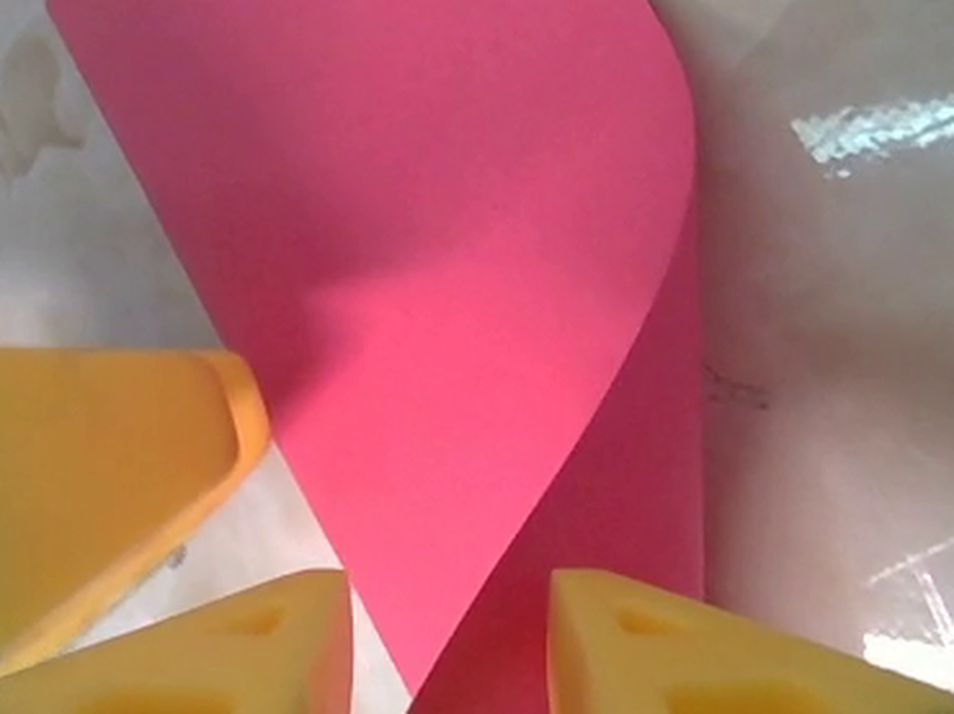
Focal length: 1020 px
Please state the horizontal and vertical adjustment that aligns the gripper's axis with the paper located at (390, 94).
left by 0.8 centimeters, then up by 2.8 centimeters

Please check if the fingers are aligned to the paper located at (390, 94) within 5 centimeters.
yep

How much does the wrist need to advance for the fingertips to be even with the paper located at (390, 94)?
about 6.8 centimeters

